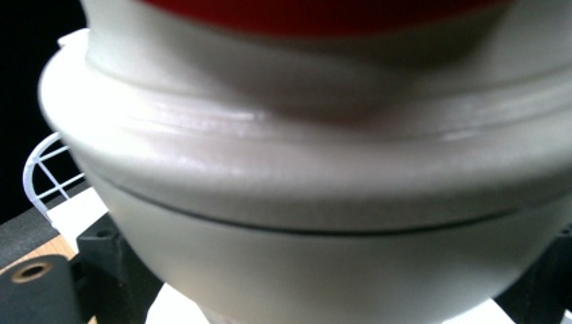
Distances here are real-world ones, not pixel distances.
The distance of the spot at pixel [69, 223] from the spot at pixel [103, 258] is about 0.183 metres.
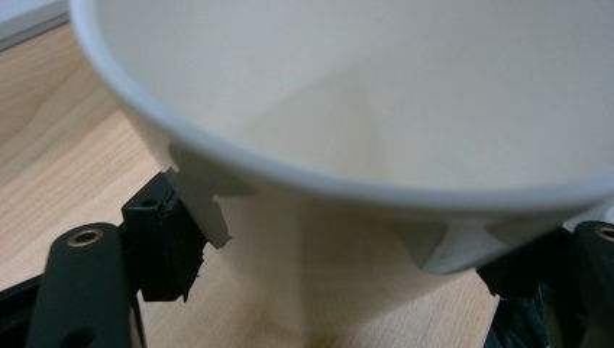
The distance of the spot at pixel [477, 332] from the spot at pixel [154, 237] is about 0.132 metres.
